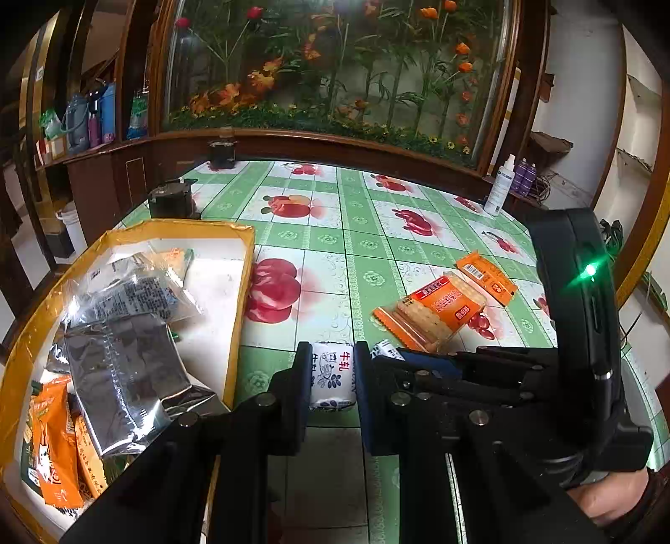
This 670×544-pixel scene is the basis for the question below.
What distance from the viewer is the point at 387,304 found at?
0.22 meters

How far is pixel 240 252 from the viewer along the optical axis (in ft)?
0.80

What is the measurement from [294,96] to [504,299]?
48.73 inches

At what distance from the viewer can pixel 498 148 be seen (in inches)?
48.01

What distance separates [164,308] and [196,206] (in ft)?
0.83

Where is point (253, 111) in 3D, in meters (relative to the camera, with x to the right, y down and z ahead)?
(-0.394, -0.792, 1.041)

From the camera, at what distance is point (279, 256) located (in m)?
0.28

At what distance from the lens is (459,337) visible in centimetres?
22.4

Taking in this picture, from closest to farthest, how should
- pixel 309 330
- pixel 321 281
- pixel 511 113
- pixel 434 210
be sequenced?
pixel 309 330 < pixel 321 281 < pixel 434 210 < pixel 511 113

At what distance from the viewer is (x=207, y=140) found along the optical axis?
1034 mm

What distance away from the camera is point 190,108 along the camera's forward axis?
38.20 inches

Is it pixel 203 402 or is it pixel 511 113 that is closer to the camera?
pixel 203 402

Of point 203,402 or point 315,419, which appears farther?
point 315,419

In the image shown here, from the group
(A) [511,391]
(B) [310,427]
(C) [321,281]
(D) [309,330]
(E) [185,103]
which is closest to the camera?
(A) [511,391]

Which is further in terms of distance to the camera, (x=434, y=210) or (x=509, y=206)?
(x=509, y=206)

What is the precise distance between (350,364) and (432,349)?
108 millimetres

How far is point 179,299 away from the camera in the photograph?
165 mm

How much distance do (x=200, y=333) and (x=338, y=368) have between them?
0.13 m

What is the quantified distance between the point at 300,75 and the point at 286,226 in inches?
42.54

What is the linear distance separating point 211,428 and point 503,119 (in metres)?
1.68

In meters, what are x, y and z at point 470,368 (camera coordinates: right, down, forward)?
(0.090, 0.063, 0.145)

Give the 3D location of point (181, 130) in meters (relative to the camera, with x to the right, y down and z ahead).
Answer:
(-0.773, -0.727, 0.998)

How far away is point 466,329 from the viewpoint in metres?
0.23
